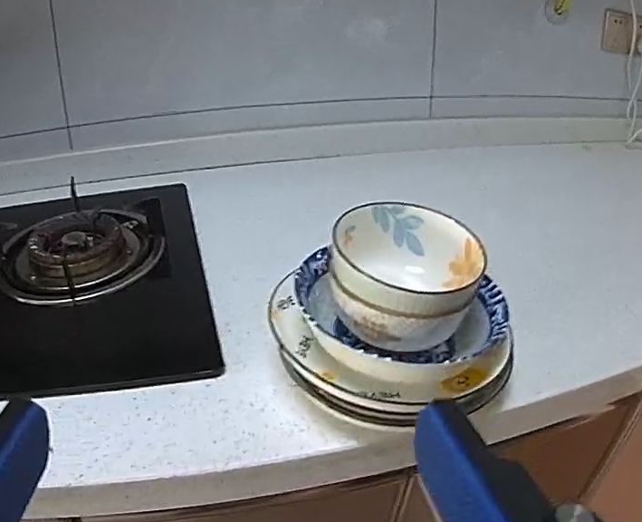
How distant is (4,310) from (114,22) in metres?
0.449

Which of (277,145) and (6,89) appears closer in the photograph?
(6,89)

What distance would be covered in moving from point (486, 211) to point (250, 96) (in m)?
0.396

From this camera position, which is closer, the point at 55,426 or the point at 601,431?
the point at 55,426

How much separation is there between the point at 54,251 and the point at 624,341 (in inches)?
24.90

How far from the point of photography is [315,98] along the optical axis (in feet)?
2.847

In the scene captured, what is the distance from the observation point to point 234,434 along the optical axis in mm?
413

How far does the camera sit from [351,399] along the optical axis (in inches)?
14.95

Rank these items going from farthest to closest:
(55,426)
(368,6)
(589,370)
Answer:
(368,6) > (589,370) > (55,426)

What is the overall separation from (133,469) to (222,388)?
108 millimetres

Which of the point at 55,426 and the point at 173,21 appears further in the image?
the point at 173,21

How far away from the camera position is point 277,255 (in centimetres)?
64.1

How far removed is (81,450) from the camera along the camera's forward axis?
382mm

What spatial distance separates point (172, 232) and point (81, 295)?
0.163 meters

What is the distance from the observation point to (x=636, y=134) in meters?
1.091

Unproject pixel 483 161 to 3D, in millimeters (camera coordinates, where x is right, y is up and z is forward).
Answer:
(283, 167, 920)

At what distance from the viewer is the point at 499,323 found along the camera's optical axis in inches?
16.37

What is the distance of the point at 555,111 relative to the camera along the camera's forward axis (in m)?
1.025

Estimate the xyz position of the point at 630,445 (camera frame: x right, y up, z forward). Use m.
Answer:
(0.380, -0.217, 0.570)

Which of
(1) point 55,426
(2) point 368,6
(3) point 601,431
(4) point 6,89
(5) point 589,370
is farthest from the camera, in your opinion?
(2) point 368,6

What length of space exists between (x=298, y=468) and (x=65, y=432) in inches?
7.38

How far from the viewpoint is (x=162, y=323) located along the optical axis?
1.696 ft

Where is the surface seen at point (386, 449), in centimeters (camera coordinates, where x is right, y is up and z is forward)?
(5.4, -14.8, 42.0)
